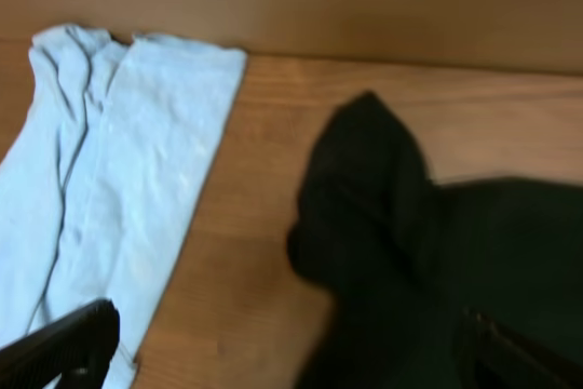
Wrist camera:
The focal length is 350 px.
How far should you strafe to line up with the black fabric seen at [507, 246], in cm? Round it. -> right 16 centimetres
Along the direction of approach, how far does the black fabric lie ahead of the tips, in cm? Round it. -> 14 centimetres
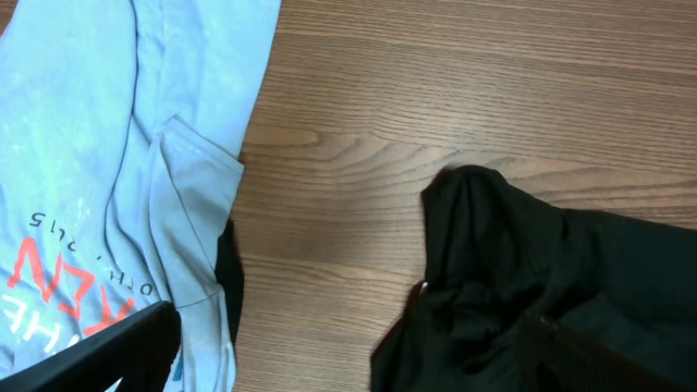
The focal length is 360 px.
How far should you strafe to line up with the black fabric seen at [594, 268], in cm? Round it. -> right 23 centimetres
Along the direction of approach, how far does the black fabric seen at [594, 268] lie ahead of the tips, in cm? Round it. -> 20 centimetres
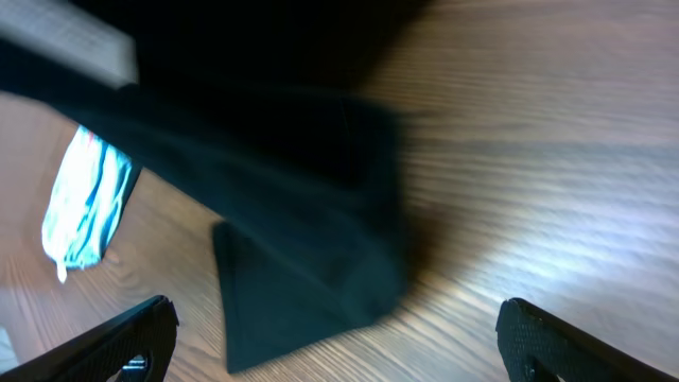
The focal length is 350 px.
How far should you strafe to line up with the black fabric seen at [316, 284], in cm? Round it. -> left 2 centimetres
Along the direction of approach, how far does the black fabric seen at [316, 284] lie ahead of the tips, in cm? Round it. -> 16 centimetres
